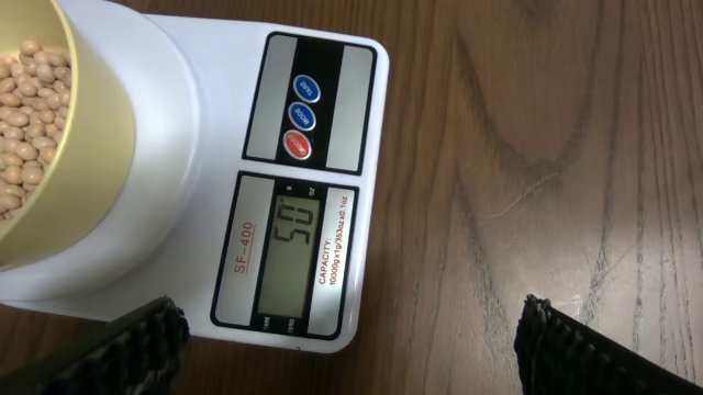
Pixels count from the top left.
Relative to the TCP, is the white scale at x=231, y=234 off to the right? no
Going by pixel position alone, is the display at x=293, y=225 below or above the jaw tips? In the frame, the display at x=293, y=225 is above the jaw tips.
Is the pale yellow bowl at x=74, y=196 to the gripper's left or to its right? From what I can see, left.
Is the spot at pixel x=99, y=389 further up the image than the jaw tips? No.
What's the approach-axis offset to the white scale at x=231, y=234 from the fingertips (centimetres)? Close to 6.4 centimetres.
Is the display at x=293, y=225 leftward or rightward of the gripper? Easy: left.
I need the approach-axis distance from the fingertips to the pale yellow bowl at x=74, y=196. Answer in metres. The pale yellow bowl at x=74, y=196: 0.032 metres.
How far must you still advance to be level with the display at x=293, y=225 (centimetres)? Still 6.8 centimetres.
